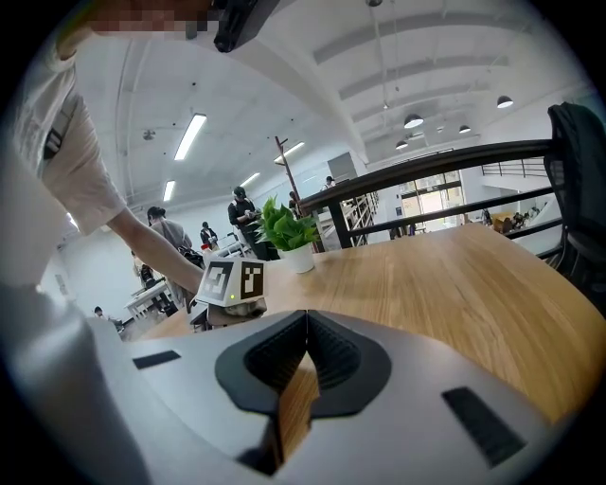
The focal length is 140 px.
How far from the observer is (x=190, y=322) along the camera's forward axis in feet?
0.528

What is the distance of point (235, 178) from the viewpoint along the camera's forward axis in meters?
6.048

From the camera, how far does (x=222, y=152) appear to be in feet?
13.022

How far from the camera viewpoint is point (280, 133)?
4225 mm

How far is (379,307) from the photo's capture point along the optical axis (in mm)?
246

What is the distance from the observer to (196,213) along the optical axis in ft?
16.250

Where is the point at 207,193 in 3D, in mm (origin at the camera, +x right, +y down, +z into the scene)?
(-4111, -1977, 5190)

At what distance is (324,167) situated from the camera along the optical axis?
5174 millimetres

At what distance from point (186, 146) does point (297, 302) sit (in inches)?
124.56

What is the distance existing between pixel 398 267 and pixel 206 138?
4.858 metres

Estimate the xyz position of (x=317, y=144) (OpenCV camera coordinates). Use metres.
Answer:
(0.462, -3.656, 4.833)

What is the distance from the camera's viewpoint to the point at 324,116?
154.90 inches

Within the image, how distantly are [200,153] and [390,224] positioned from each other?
5275 millimetres

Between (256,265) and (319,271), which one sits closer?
(256,265)

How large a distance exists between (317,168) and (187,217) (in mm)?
5511

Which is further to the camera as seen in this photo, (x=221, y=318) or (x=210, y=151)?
(x=210, y=151)

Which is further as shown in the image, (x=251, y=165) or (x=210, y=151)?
(x=251, y=165)

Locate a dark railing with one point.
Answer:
[445,162]
